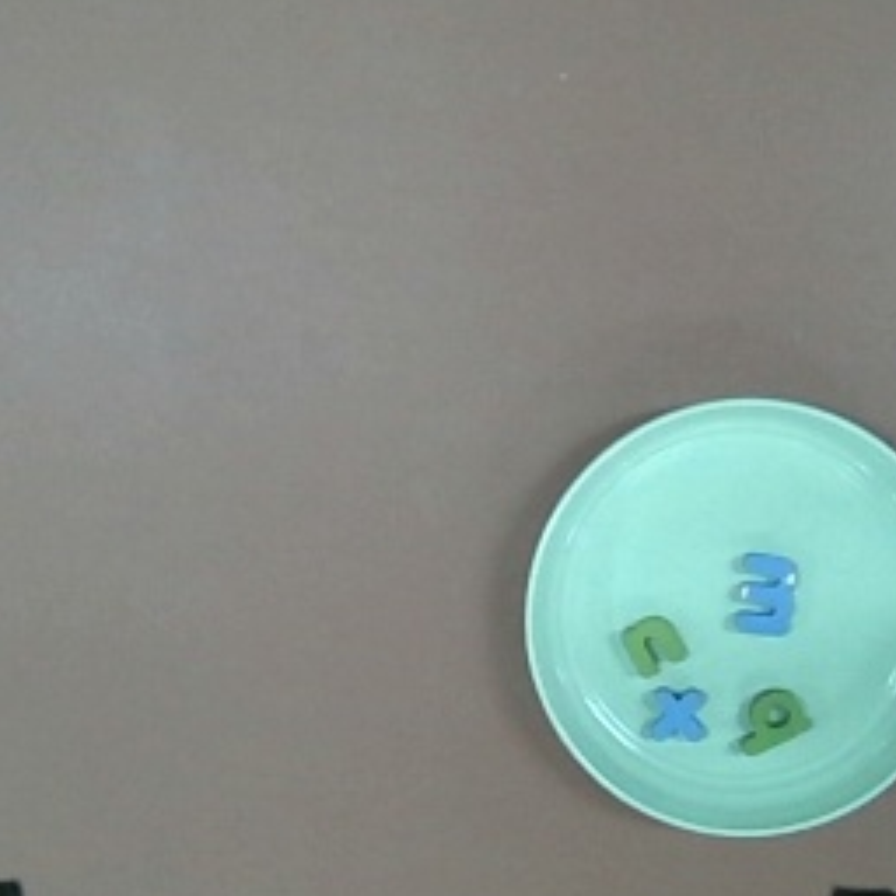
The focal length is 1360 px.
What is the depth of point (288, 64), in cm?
62.2
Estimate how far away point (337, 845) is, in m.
0.648
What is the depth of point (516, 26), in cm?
62.0
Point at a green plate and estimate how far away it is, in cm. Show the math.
Position in the image: (747, 610)
Endpoints: (747, 400), (747, 834)
Size in pixels = 834 - 400 = 434 px
Physical size ~ 20.0 cm
Depth = focal length * physical size / size in pixels = 1360 * 20.0 / 434 = 62.7 cm
